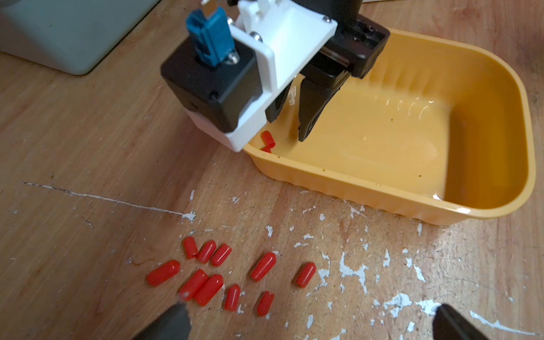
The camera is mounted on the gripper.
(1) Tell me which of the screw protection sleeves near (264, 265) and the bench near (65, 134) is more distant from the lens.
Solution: The bench.
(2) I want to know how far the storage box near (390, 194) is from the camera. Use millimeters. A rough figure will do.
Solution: Approx. 173 mm.
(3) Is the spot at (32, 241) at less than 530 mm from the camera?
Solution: Yes.
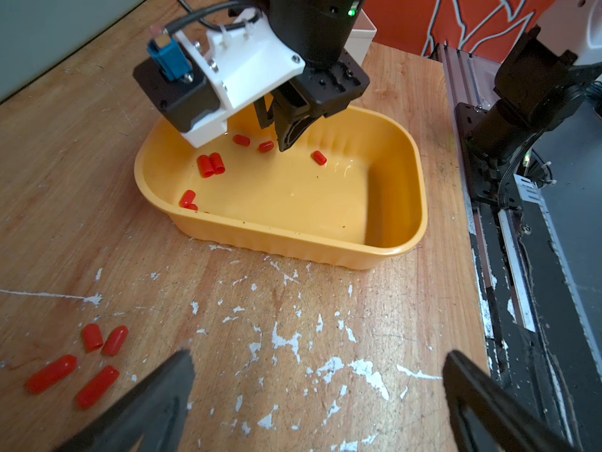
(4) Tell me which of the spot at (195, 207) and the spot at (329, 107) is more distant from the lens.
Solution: The spot at (195, 207).
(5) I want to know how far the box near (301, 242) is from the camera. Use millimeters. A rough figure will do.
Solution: Approx. 197 mm.
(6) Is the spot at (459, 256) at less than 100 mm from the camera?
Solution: No.
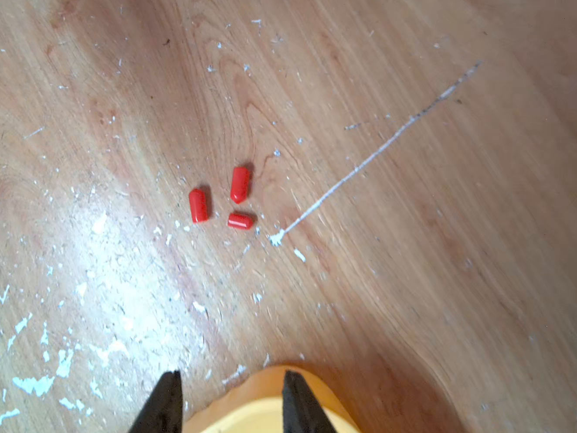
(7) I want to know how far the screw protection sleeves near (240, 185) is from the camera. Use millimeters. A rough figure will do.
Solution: Approx. 211 mm.
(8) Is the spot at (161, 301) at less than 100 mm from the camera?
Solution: No.
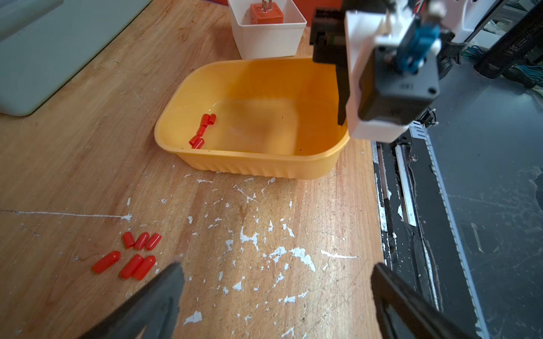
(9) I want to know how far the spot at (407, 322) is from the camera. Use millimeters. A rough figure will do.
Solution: Approx. 69 mm.
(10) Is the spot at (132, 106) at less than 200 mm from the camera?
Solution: No.
